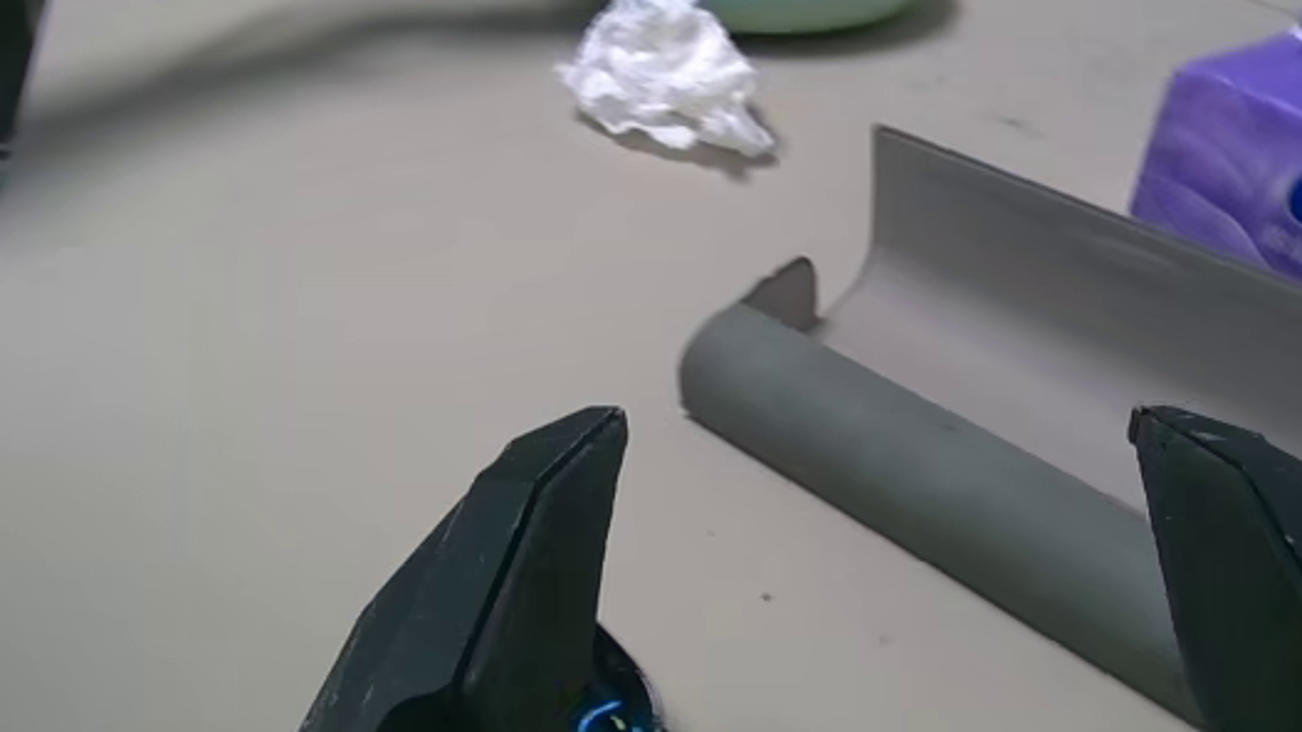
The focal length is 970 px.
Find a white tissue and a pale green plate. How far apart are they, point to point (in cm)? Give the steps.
White tissue: pixel (660, 72), depth ≈ 35.6 cm
Pale green plate: pixel (794, 11), depth ≈ 41.7 cm
Difference across the image ≈ 6.8 cm
Depth difference = 41.7 - 35.6 = 6.1 cm
Distance = √(difference across the image² + depth difference²) = √(6.8² + 6.1²) = 9.1 cm
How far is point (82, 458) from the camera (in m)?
0.23
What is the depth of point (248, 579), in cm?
20.4
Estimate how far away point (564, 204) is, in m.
0.33
